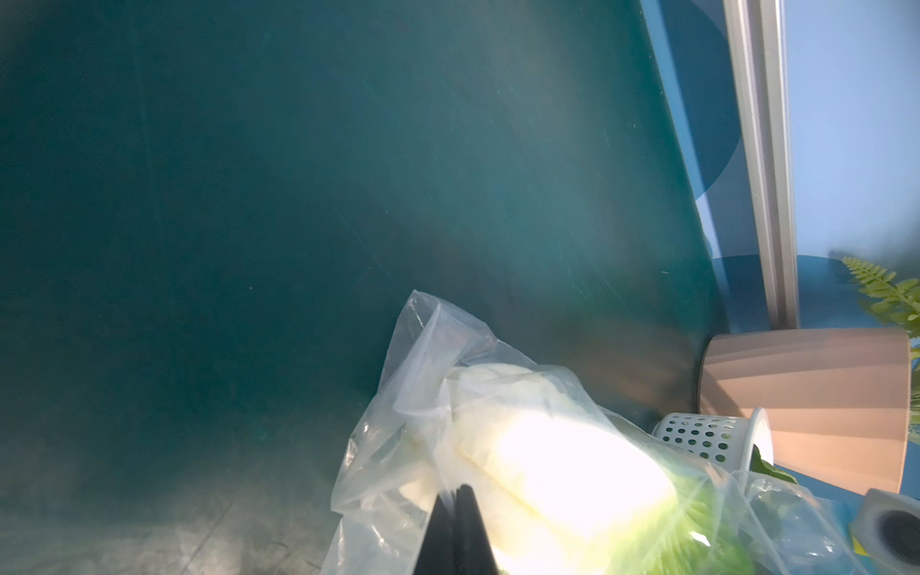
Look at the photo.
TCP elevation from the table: 6.1 cm.
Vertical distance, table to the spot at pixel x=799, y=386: 10.2 cm.
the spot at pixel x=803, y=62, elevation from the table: 9.6 cm.
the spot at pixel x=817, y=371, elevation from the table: 11.5 cm.
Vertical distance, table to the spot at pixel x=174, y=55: 0.0 cm.
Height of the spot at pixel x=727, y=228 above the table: 2.3 cm.
